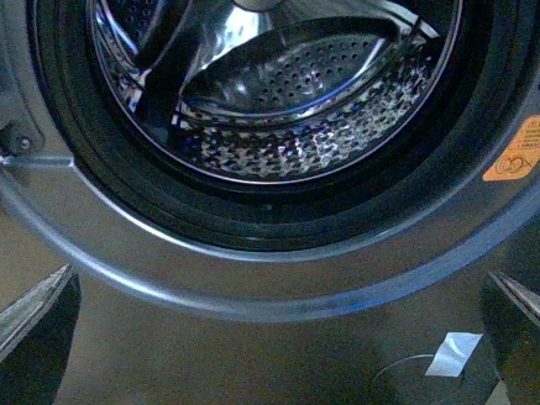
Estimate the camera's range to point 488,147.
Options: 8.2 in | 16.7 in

16.7 in

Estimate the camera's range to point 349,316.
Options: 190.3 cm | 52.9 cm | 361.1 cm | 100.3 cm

52.9 cm

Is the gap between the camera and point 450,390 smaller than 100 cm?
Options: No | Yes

Yes

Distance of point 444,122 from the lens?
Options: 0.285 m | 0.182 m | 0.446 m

0.446 m

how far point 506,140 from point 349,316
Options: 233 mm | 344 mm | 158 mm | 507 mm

233 mm

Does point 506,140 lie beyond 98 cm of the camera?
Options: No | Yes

No

